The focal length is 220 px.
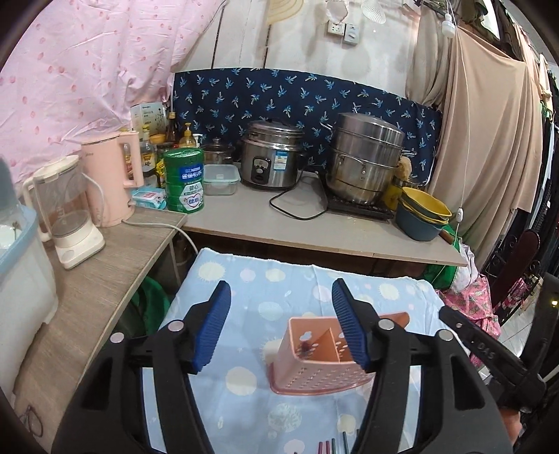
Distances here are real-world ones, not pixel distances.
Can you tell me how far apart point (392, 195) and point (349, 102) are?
48.9 centimetres

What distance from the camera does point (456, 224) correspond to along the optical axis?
40.20 inches

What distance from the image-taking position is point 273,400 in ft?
0.818

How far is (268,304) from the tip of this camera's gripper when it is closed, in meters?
0.309

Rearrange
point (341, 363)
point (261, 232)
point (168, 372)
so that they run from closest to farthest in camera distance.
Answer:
point (168, 372), point (341, 363), point (261, 232)

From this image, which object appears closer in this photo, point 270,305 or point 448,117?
point 270,305

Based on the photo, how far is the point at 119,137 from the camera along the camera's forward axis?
389mm

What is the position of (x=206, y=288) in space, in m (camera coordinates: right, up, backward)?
(-0.152, -0.130, -0.415)

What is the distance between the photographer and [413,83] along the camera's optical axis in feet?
2.705

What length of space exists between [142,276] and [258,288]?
250 mm

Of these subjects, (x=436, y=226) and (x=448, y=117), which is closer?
(x=436, y=226)

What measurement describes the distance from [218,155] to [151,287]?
0.627 metres

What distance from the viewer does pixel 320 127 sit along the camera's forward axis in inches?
37.76

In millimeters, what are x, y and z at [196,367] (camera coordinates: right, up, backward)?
(-30, -50, -60)

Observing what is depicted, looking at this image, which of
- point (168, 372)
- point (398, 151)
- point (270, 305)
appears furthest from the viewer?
point (398, 151)

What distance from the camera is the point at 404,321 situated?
10.27 inches

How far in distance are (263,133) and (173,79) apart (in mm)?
660

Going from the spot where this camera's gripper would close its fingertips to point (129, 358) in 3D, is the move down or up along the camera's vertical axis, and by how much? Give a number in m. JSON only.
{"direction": "down", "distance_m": 0.016}

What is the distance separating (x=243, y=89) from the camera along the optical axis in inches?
34.36

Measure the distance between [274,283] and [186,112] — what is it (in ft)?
3.264

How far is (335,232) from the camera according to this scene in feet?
2.178

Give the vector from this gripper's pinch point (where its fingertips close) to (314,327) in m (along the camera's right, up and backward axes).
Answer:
(0.044, -0.094, -0.118)

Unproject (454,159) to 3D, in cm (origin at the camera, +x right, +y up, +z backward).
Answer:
(90.4, 34.9, -80.4)

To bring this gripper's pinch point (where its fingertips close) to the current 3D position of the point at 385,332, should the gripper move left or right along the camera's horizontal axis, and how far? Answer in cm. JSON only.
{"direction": "right", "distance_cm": 4.1}

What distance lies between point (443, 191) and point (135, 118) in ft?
5.142

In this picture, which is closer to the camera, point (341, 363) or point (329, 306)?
point (341, 363)

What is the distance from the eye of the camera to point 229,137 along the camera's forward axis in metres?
1.033
